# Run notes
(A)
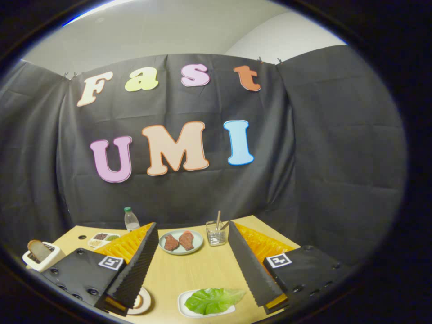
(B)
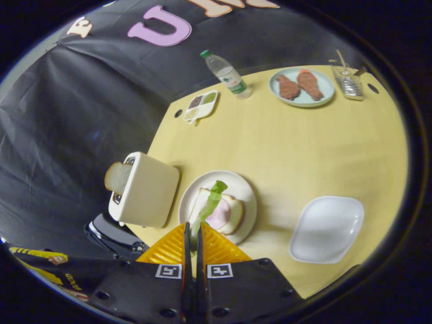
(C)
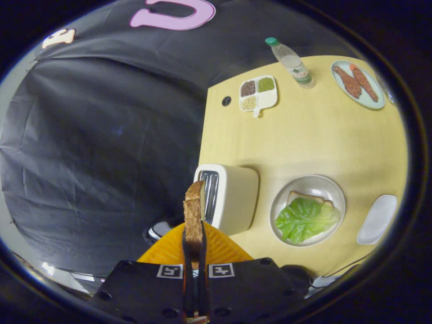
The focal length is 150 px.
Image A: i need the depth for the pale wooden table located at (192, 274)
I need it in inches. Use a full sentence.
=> The distance between the lens and the pale wooden table located at (192, 274) is 14.6 inches.
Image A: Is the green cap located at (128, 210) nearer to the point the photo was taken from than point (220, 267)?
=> No.
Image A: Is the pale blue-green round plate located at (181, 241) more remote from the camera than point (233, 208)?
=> No.
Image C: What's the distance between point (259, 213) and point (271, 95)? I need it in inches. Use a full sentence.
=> Point (271, 95) lies at a distance from point (259, 213) of about 17.3 inches.
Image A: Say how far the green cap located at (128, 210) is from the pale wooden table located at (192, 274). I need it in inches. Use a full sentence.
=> In the real scene, the green cap located at (128, 210) and the pale wooden table located at (192, 274) are separated by 15.7 inches, point to point.
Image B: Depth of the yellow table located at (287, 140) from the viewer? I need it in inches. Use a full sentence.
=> Measured from the camera, the yellow table located at (287, 140) is 12.6 inches away.
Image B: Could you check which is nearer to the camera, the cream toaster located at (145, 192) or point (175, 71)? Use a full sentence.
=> When the cream toaster located at (145, 192) and point (175, 71) are compared by distance to the camera, the closer is the cream toaster located at (145, 192).
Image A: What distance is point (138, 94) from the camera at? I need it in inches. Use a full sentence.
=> The estimated depth of point (138, 94) from the camera is 30.8 inches.
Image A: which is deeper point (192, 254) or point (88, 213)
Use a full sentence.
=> In terms of distance to the camera, between point (192, 254) and point (88, 213) the larger belongs to point (88, 213).
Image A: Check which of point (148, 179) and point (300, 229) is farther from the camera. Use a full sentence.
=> Measured from the camera, the farther of point (148, 179) and point (300, 229) is point (300, 229).
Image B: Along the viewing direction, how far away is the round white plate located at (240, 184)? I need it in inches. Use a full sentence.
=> Seen from the camera, the round white plate located at (240, 184) lies at a depth of 12.8 inches.
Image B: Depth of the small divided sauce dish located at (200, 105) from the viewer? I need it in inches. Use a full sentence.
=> Along the camera's viewing axis, the small divided sauce dish located at (200, 105) is 22.2 inches out.
